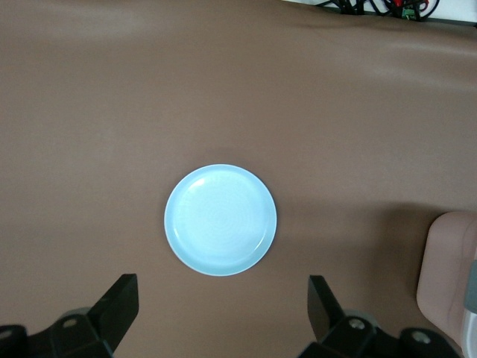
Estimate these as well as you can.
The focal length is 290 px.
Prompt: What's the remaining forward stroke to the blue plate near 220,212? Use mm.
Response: 329 mm

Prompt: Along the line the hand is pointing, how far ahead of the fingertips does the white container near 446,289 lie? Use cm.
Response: 25.6 cm

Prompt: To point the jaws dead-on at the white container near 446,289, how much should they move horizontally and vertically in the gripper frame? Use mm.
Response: right by 317 mm; down by 121 mm

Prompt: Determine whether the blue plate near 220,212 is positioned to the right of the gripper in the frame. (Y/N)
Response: N

